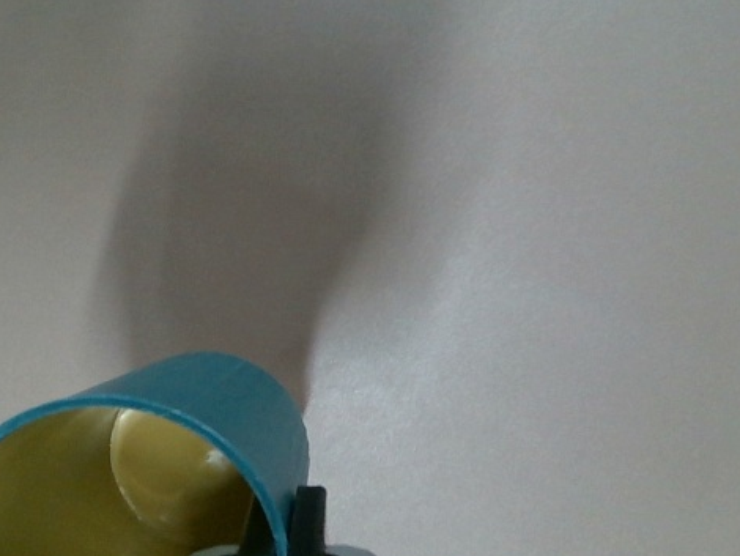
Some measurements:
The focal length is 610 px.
From where the picture was taken, the cup located at x=122, y=512 is about 0.194 m away.
Relative to the camera, the point at x=418, y=273 sits at a depth of 0.247 m.
Seen from the camera, the point at x=295, y=270 lies at a depth of 0.244 m.
The point at x=172, y=542 and the cup located at x=122, y=512 are 0.020 m apart.
